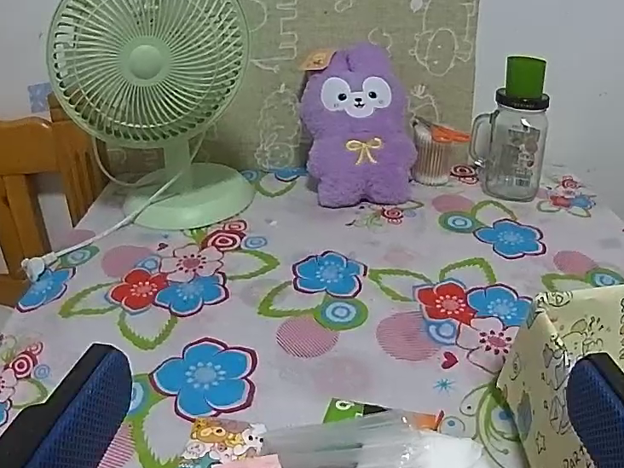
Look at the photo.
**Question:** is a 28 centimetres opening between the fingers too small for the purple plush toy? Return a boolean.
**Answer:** false

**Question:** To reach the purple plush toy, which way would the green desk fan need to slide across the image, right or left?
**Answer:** right

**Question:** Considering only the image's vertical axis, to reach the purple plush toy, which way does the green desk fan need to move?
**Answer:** down

